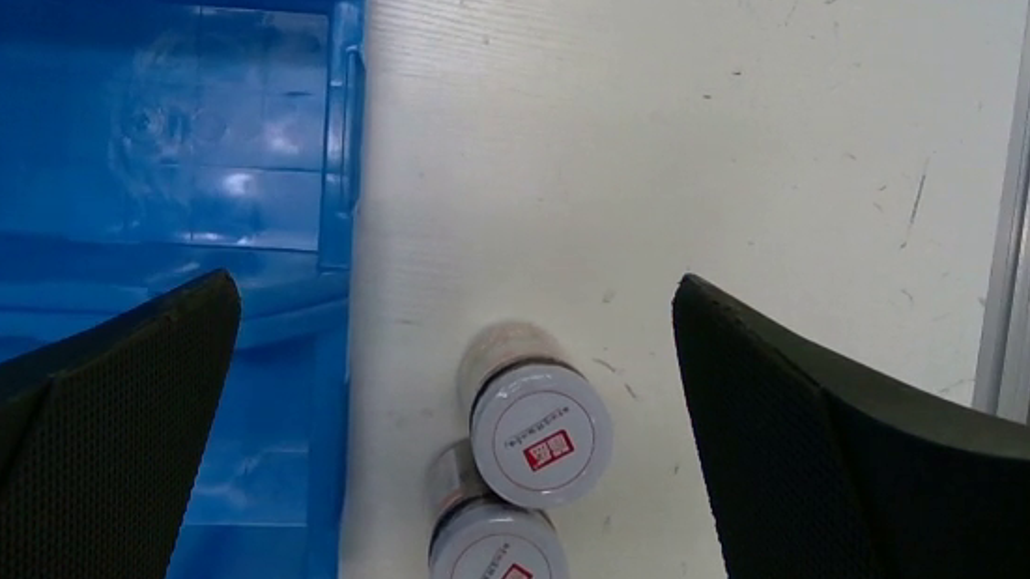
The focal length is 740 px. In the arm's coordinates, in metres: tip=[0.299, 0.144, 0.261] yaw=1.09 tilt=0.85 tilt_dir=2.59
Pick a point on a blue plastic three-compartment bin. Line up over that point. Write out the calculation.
Blue plastic three-compartment bin: at (124, 21)
Going straight down, the gripper lands at: (432, 222)
Error right in the picture ≈ -0.160 m
Error up in the picture ≈ 0.103 m
Picture right, in the arm's axes = (cos(yaw), sin(yaw)) = (cos(1.09), sin(1.09)) = (0.462, 0.887)
Picture up, in the arm's axes = (-sin(yaw), cos(yaw)) = (-0.887, 0.462)
Move = error right × picture right + error up × picture up = -0.160 × (0.462, 0.887) + 0.103 × (-0.887, 0.462) = (-0.165, -0.094) m
New position = tip + move = (0.299, 0.144) + (-0.165, -0.094) = (0.134, 0.050) m
Distance to move = √((-0.165)² + (-0.094)²) = 0.190 m
Lined up before the move (within 0.02 m)? 0.190 ≥ 0.02, so no
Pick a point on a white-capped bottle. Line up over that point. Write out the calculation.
White-capped bottle: at (541, 423)
Going straight down, the gripper lands at: (432, 222)
Error right in the picture ≈ 0.045 m
Error up in the picture ≈ -0.080 m
Picture right, in the arm's axes = (cos(yaw), sin(yaw)) = (cos(1.09), sin(1.09)) = (0.462, 0.887)
Picture up, in the arm's axes = (-sin(yaw), cos(yaw)) = (-0.887, 0.462)
Move = error right × picture right + error up × picture up = 0.045 × (0.462, 0.887) + (-0.080) × (-0.887, 0.462) = (0.092, 0.003) m
New position = tip + move = (0.299, 0.144) + (0.092, 0.003) = (0.391, 0.147) m
Distance to move = √(0.092² + 0.003²) = 0.092 m
Lined up before the move (within 0.02 m)? 0.092 ≥ 0.02, so no
